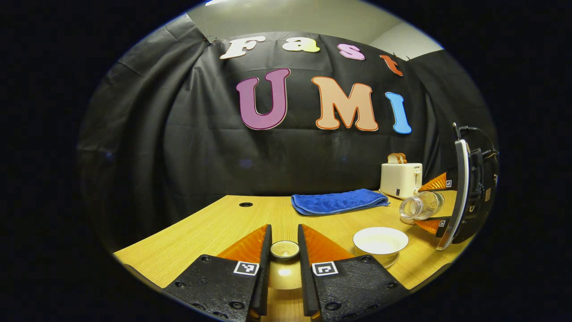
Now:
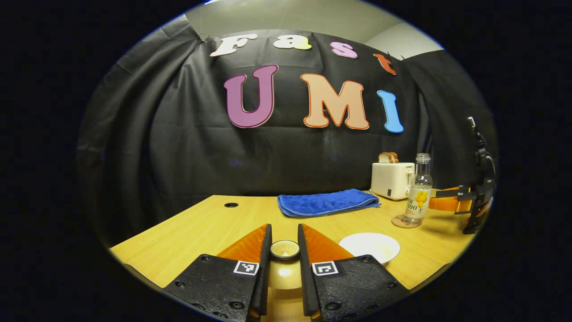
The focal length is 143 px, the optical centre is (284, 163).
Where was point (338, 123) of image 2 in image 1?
[348, 125]
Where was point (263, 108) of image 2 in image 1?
[277, 111]
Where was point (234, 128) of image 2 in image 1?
[247, 130]
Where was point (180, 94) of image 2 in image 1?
[193, 96]
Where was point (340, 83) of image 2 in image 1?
[350, 85]
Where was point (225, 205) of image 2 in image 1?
[240, 204]
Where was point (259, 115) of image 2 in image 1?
[272, 118]
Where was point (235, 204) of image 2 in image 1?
[249, 204]
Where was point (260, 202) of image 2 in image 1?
[274, 201]
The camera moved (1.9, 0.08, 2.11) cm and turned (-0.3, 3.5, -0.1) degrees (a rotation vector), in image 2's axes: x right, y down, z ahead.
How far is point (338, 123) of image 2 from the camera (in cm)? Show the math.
Match in image 1: (348, 125)
Lens distortion: too large to triangulate
Depth: about 58.0 cm
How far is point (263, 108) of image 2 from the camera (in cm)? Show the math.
Match in image 1: (277, 111)
Lens distortion: too large to triangulate
Depth: about 53.9 cm
